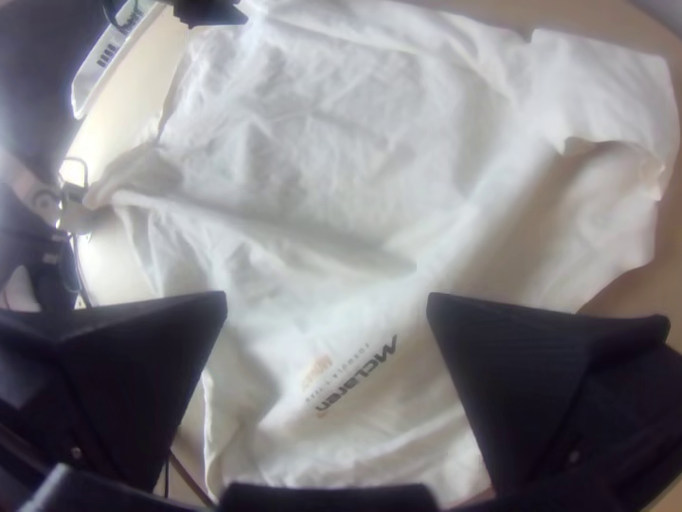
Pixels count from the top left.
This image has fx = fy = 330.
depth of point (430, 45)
Roughly 9.9 inches.
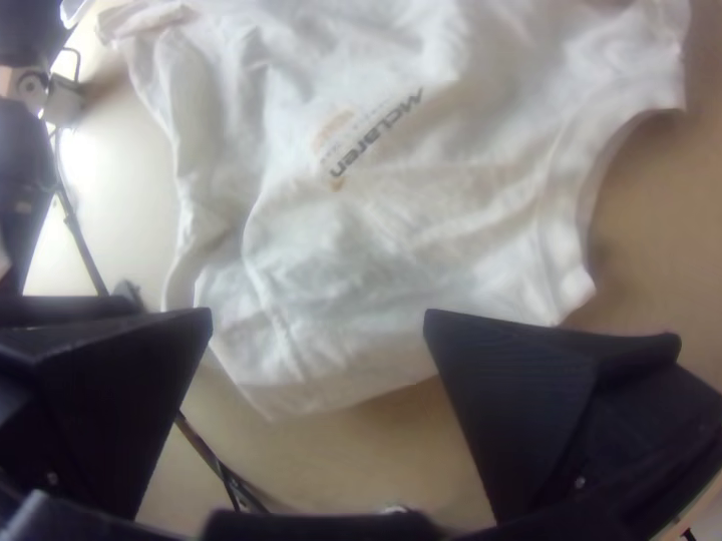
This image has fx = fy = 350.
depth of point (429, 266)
Roughly 8.1 inches.
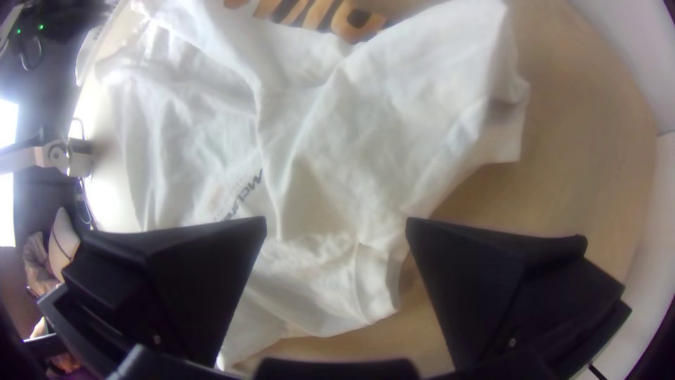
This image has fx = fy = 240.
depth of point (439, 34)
Roughly 4.6 inches.
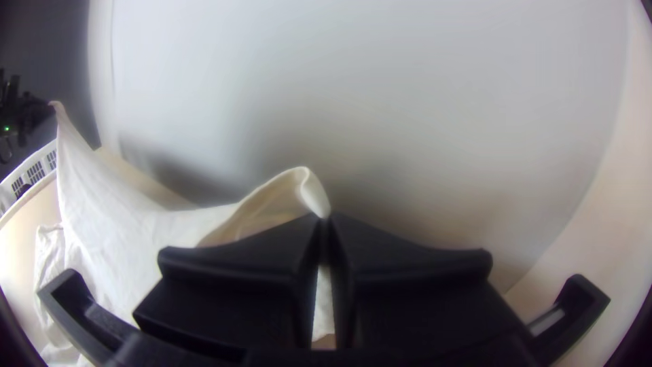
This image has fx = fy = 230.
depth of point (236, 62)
Roughly 18.7 inches.
